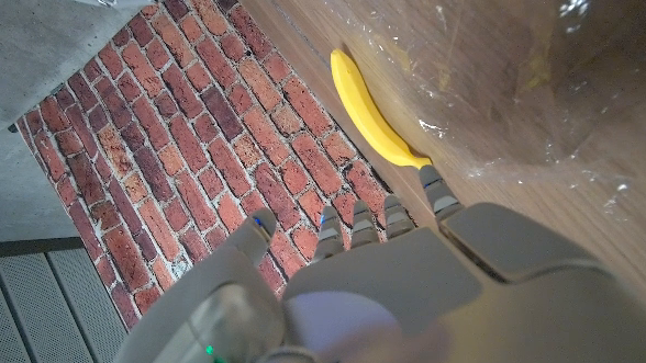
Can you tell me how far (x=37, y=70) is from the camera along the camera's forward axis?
0.804m

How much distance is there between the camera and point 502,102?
0.477ft

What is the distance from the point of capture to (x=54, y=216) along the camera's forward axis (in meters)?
1.292

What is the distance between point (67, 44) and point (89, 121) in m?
0.229

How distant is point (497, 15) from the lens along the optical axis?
11.7cm

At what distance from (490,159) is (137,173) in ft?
2.981

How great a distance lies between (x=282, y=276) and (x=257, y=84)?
50.9 cm

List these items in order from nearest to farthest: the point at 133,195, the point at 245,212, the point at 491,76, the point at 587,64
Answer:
the point at 587,64, the point at 491,76, the point at 245,212, the point at 133,195

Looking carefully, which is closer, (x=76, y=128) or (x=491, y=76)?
(x=491, y=76)

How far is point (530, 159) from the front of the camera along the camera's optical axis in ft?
0.510

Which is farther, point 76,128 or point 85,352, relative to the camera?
point 85,352

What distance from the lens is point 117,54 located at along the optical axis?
83.2cm

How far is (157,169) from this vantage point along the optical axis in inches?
29.66

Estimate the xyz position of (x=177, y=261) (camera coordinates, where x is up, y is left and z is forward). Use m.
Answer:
(-0.213, 0.419, 0.707)

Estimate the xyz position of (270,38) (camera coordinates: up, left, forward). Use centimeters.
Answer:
(37.5, 14.9, 70.9)

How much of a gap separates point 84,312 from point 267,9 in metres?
1.661

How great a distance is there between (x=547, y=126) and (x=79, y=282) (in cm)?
197.2

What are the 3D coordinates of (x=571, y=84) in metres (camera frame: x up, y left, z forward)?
(0.039, -0.110, 0.107)

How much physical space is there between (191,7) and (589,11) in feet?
3.266

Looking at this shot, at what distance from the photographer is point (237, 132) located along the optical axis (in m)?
0.720

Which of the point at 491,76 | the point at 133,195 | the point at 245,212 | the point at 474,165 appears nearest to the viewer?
the point at 491,76

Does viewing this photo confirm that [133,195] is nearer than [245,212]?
No

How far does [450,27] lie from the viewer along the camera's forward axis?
0.144 m
